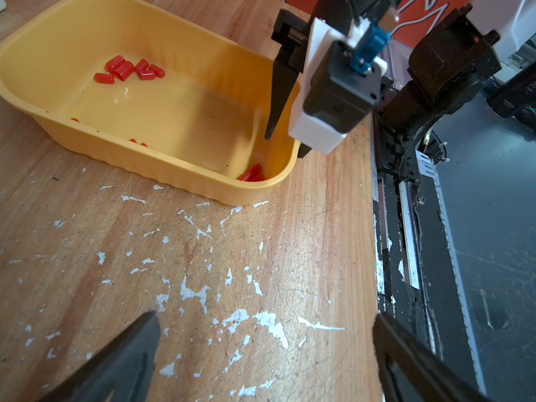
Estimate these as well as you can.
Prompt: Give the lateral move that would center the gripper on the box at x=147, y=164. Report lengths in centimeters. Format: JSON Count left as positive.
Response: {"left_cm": 10.1}

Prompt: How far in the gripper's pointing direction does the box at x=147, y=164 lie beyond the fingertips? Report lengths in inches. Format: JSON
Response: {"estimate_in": 4.9}

